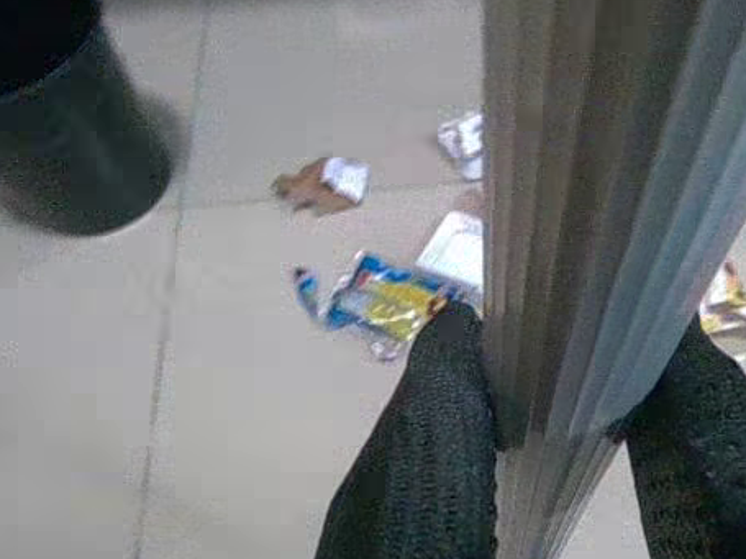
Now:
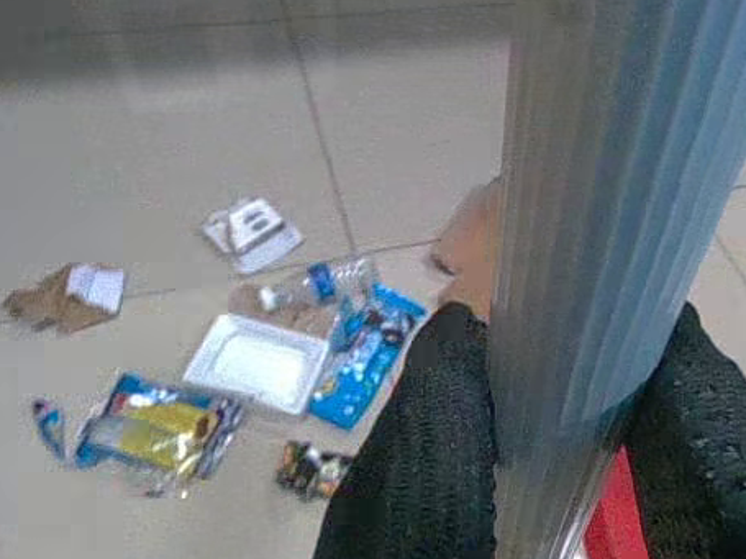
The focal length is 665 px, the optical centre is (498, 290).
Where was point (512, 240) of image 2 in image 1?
moved
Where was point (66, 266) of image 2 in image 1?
[321, 158]
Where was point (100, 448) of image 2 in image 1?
[347, 313]
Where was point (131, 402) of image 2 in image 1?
[373, 278]
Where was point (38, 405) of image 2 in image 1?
[298, 272]
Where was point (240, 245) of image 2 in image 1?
[467, 152]
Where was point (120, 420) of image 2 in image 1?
[363, 292]
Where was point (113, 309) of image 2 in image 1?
[359, 198]
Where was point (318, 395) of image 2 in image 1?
hidden
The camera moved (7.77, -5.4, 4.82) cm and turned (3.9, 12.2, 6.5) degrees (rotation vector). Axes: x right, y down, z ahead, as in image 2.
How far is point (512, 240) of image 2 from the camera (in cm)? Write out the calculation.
Match in image 1: it moved, so can't triangulate
Depth by eye ≈ 6.5 cm
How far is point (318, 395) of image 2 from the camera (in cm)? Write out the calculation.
Match in image 1: hidden, so can't triangulate
Depth by eye ≈ 75.1 cm
